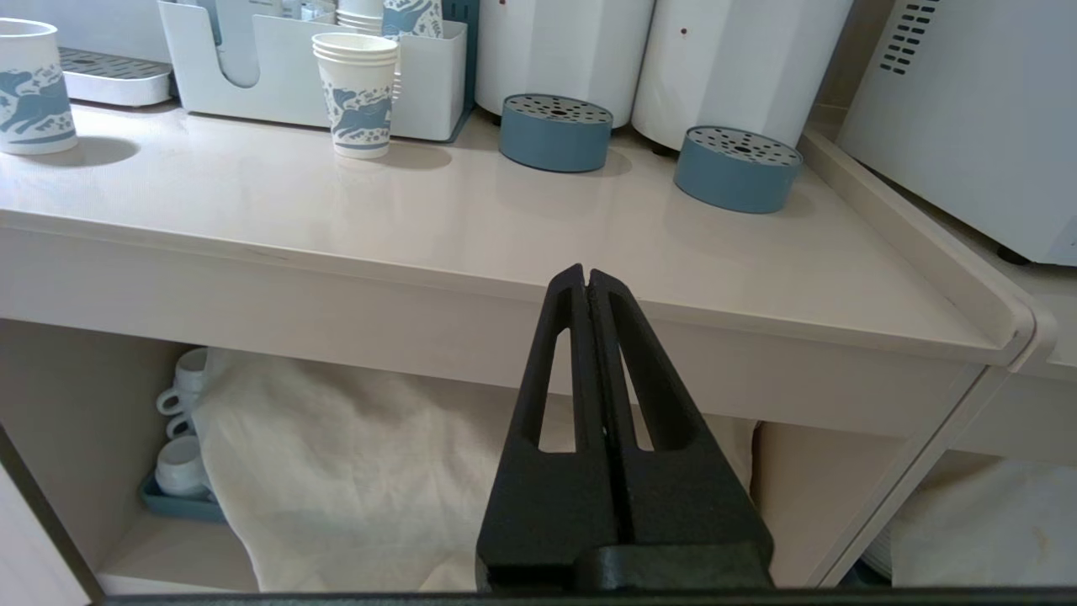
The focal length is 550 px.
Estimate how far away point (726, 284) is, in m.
0.412
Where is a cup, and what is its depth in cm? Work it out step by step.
Pixel: (357, 57)
Opposite edges: (350, 157), (355, 34)
Size in pixels = sqrt((355 - 350)^2 + (157 - 34)^2) = 123 px
Actual size: about 10.8 cm
Depth = focal length * actual size / size in pixels = 550 * 10.8 / 123 = 48.3 cm
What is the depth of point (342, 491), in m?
0.669
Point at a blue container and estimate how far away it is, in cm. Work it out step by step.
Pixel: (738, 167)
Opposite edges: (679, 155), (792, 184)
Size in pixels = sqrt((792 - 679)^2 + (184 - 155)^2) = 117 px
Actual size: about 11.3 cm
Depth = focal length * actual size / size in pixels = 550 * 11.3 / 117 = 53.1 cm
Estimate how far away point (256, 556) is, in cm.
64.8
